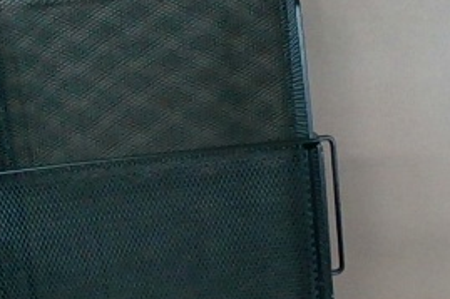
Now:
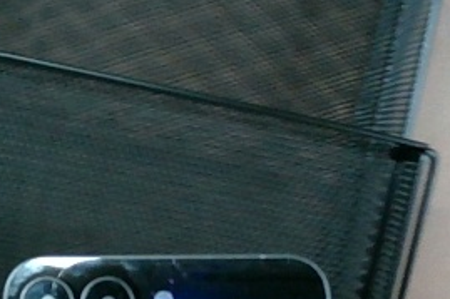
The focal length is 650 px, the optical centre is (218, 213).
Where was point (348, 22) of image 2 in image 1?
[263, 52]
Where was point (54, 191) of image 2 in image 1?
[100, 230]
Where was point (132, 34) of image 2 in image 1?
[119, 107]
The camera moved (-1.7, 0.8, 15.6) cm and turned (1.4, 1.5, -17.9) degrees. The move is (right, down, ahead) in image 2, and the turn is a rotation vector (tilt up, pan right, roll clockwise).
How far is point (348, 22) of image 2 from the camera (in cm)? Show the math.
Match in image 1: (263, 52)
Lens distortion: small
With the camera's turn undone = (263, 52) rotated by (-1.4, -1.5, 17.9) degrees = (290, 88)
Parallax in y = 88 - 22 = 66 px
Pixels from centre = 88 - 213 = -125 px
Depth = (focal length × move down - pixels from centre × move ahead) / parallax = (650 × 0.8 - (-125) × 15.6) / 66 = (520 - (-1950)) / 66 = 2470 / 66 = 37.4 cm
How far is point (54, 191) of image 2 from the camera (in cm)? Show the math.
Match in image 1: (100, 230)
Lens distortion: small
With the camera's turn undone = (100, 230) rotated by (-1.4, -1.5, 17.9) degrees = (81, 206)
Parallax in x = 81 - 54 = 27 px
Pixels from centre = 81 - 218 = -137 px
Depth = (focal length × move right - pixels from centre × move ahead) / parallax = (650 × (-1.7) - (-137) × 15.6) / 27 = (-1105 - (-2137.2)) / 27 = 1032.2 / 27 = 38.2 cm
